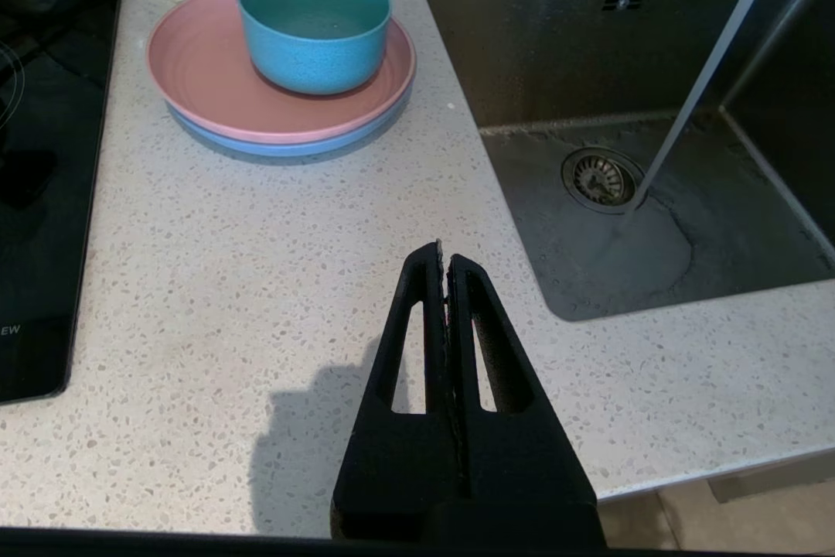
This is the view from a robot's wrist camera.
Would a gripper starting at the left edge of the image have less or more risk of hitting the drain strainer than one at the right edge?
Options: more | less
less
If the image were rotated by four quarter turns, would the drain strainer sit on the right or left?
Options: right | left
right
Is the right half of the image free of the pink plate seen at x=213, y=86?
Options: no | yes
yes
